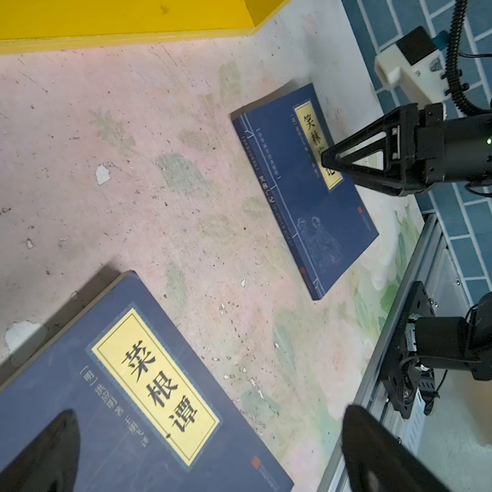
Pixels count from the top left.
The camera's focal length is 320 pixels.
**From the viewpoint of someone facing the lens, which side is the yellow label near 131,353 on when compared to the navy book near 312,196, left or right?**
Right.

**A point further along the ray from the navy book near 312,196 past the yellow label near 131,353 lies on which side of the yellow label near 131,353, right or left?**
Left.

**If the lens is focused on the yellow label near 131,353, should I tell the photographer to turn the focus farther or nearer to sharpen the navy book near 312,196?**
Farther.

